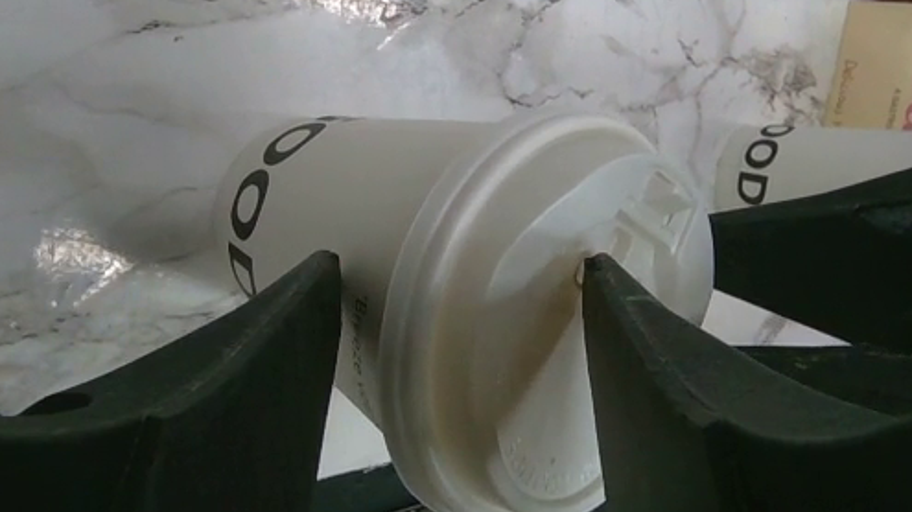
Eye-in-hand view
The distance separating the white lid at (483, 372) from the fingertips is 0.026 metres.
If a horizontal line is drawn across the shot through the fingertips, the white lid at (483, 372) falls below it.
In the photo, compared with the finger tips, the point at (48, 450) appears lower.
